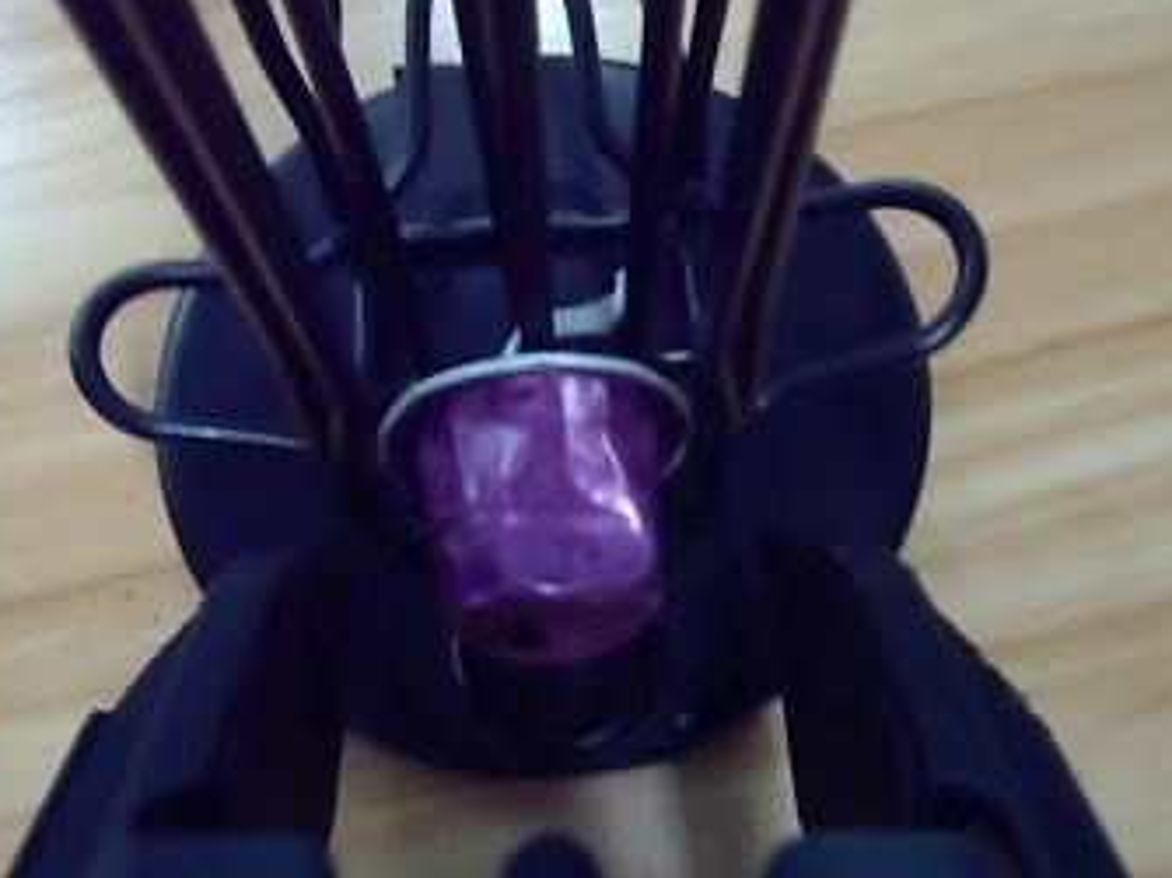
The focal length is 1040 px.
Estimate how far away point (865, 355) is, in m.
0.143
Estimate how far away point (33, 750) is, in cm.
14.5
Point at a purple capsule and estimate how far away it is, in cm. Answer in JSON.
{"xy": [551, 522], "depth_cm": 9.9}
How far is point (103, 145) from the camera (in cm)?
17.0
